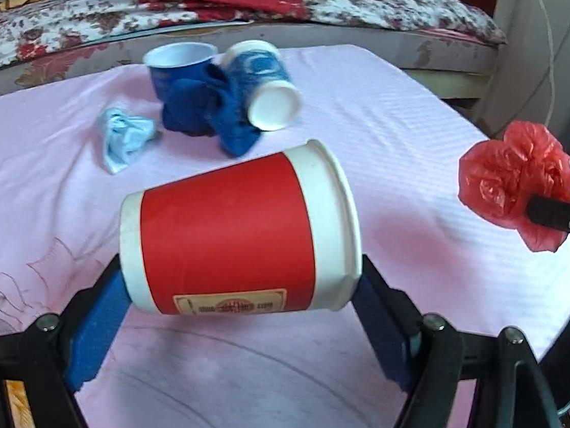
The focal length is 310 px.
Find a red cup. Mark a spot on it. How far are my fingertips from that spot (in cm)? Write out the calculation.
Where the fingertips would meet: pixel (238, 257), depth: about 13.1 cm
Red cup: pixel (258, 236), depth: about 9.9 cm
Forward = object depth - fingertip depth = 9.9 - 13.1 = -3.2 cm
Right of the fingertips: about 0.7 cm
Down from the fingertips: about -1.6 cm
Total distance = sqrt(forward^2 + right^2 + down^2) = sqrt((-3.2)^2 + 0.7^2 + (-1.6)^2) = 3.6 cm
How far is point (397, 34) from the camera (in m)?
0.60
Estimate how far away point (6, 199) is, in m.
0.23
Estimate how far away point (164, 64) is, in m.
0.36
